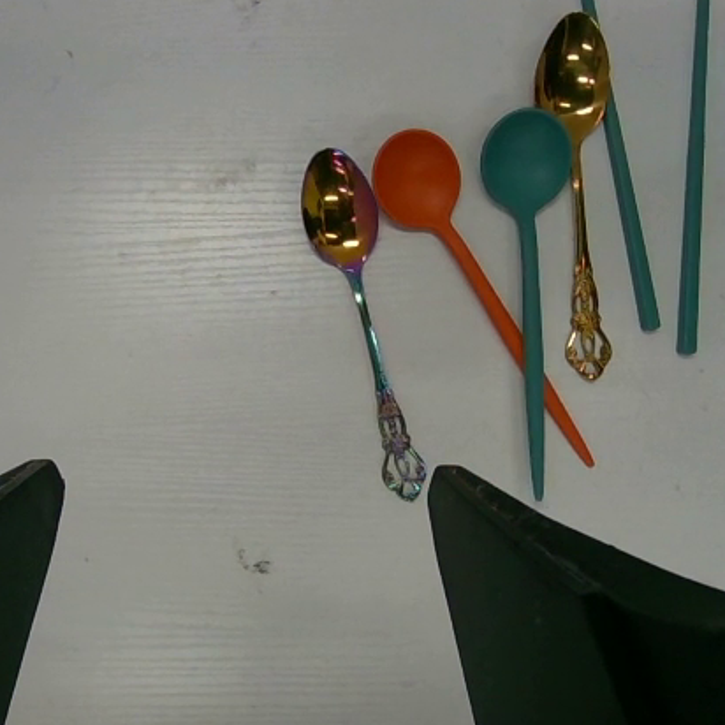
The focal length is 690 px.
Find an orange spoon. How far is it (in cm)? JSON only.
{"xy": [414, 164], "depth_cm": 30.8}
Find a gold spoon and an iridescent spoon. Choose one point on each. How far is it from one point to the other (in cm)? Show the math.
Gold spoon: pixel (571, 76), depth ≈ 30.2 cm
Iridescent spoon: pixel (336, 203), depth ≈ 30.6 cm
Offset across the image ≈ 11.8 cm
Depth offset = 30.6 - 30.2 = 0.4 cm
Distance = √(offset across the image² + depth offset²) = √(11.8² + 0.4²) = 11.8 cm
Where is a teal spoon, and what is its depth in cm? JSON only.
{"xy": [528, 150], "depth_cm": 30.8}
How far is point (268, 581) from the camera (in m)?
0.322
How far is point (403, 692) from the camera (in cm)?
31.7
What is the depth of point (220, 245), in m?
0.329
